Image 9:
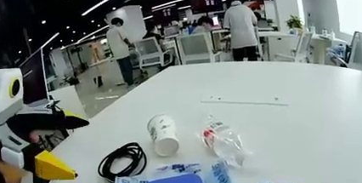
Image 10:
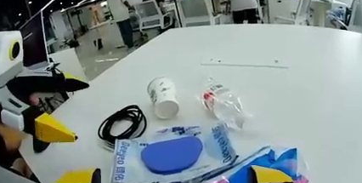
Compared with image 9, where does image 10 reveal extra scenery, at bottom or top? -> bottom
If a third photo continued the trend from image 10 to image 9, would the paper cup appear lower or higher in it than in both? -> lower
